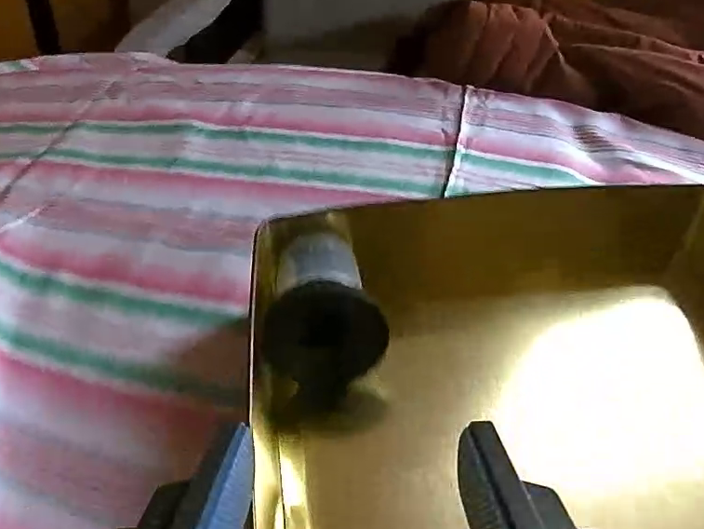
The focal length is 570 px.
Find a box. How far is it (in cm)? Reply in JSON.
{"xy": [601, 378], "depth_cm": 27.8}
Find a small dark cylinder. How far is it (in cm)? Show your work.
Position in the image: (322, 312)
Edges: (261, 340), (364, 291)
Size in pixels = √((364 - 261)² + (340 - 291)²) = 114 px
Physical size ≈ 5.1 cm
Depth = focal length · physical size / size in pixels = 570 · 5.1 / 114 = 25.5 cm
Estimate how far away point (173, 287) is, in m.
0.331
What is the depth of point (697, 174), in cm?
40.8
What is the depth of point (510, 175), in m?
0.399
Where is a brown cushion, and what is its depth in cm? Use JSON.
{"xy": [647, 61], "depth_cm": 44.8}
